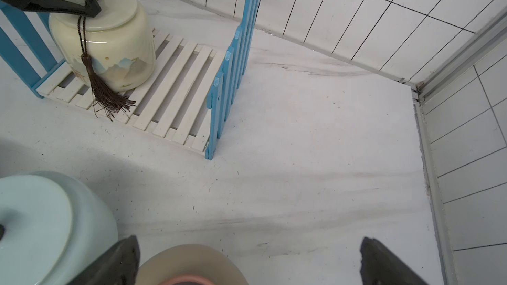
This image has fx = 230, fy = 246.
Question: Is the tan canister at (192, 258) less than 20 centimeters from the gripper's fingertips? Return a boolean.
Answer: True

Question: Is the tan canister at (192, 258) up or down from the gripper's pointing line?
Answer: Down

